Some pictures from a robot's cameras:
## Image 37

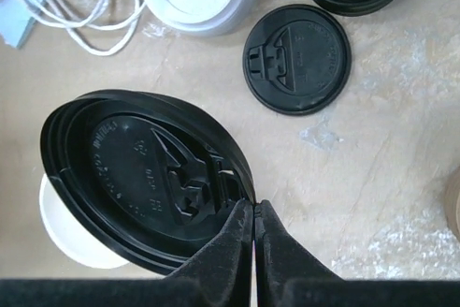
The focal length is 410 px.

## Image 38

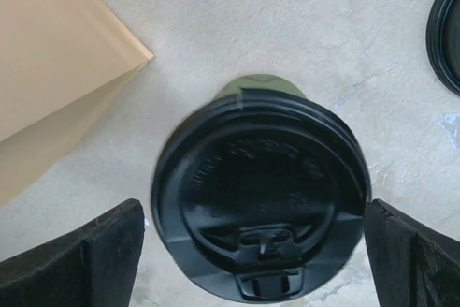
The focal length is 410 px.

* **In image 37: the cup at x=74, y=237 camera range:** 11 inches.
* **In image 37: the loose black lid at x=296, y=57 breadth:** 3 inches.
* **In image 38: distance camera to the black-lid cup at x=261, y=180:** 5 inches.
